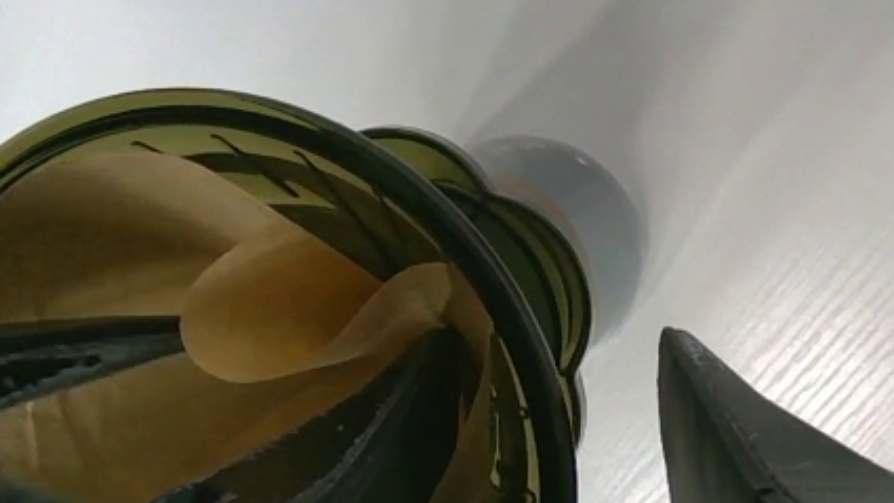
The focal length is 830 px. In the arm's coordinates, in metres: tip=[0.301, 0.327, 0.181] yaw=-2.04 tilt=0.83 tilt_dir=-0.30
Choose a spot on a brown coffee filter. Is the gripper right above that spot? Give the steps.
Brown coffee filter: at (291, 327)
Going straight down, the gripper lands at: (546, 338)
Offset right in the image ~ -0.034 m
Offset up in the image ~ 0.006 m
Image right, in the arm's axes = (cos(yaw), sin(yaw)) = (cos(-2.04), sin(-2.04)) = (-0.452, -0.892)
Image up, in the arm's axes = (-sin(yaw), cos(yaw)) = (0.892, -0.452)
Move = offset right * image right + offset up * image up = -0.034 * (-0.452, -0.892) + 0.006 * (0.892, -0.452) = (0.021, 0.028) m
Target = tip + move = (0.301, 0.327) + (0.021, 0.028) = (0.322, 0.355) m
Length of the move = sqrt(0.021**2 + 0.028**2) = 0.035 m
Lined up (within 0.02 m)? 0.035 >= 0.02, so no
